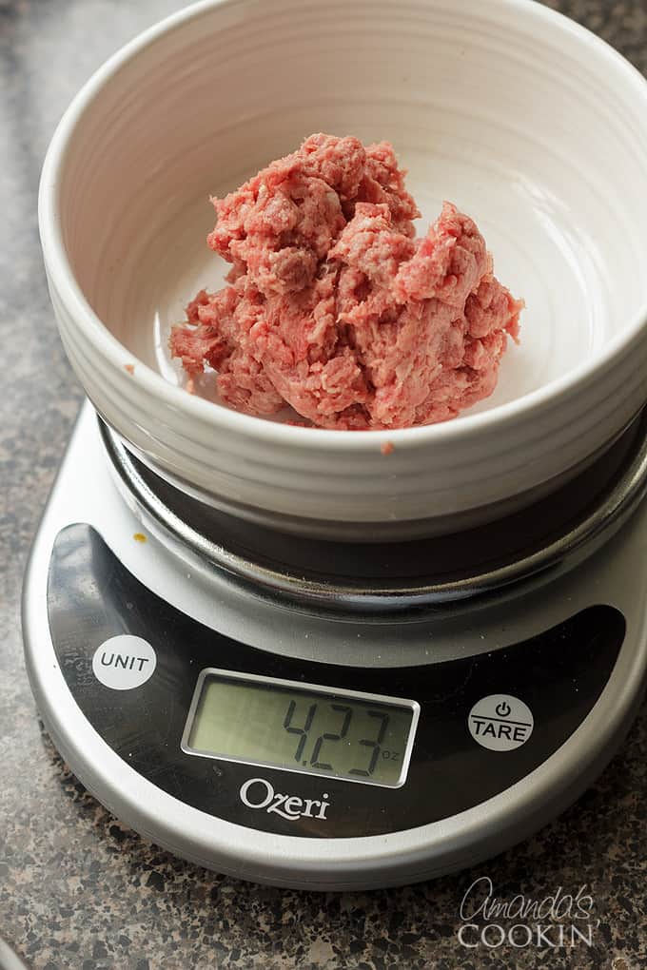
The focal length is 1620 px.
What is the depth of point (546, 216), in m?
0.50
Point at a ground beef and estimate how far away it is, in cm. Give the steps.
Position in the image: (345, 297)
Endpoints: (211, 247), (505, 343)
Size in pixels = √((505 − 211)² + (343 − 247)²) = 309 px
Physical size ≈ 8.2 cm
Distance from the camera = focal length × physical size / size in pixels = 1620 × 8.2 / 309 = 43.0 cm
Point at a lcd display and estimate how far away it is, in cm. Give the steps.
Position in the image: (301, 728)
Endpoints: (190, 711), (411, 744)
Size in pixels = √((411 − 190)² + (744 − 711)²) = 223 px
Physical size ≈ 5.8 cm
Distance from the camera = focal length × physical size / size in pixels = 1620 × 5.8 / 223 = 42.1 cm
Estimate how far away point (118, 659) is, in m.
0.43
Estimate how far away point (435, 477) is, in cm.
37.1
